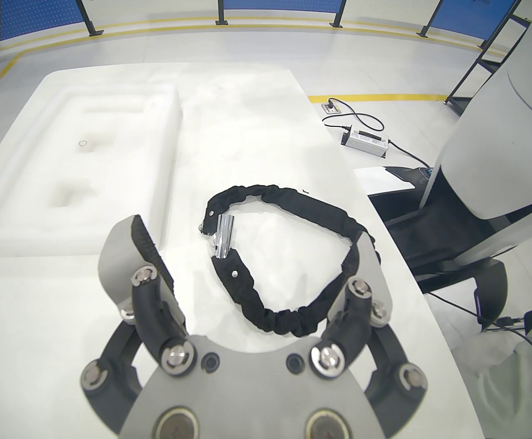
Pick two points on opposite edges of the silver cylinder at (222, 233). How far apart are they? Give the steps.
Physical size ≈ 4.7 cm
Endpoints: (220, 258), (225, 214)
Size in the image = √((225 - 220)² + (258 - 214)²) = 44 px
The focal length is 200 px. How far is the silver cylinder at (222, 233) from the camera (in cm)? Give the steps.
Depth = focal length · physical size / size in the image = 200 · 4.7 / 44 = 21.4 cm
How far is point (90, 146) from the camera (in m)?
0.27
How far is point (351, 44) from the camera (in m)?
2.14
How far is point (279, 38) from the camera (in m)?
2.08
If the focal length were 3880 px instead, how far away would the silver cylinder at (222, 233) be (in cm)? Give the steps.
Depth = focal length · physical size / size in the image = 3880 · 4.7 / 44 = 414.5 cm
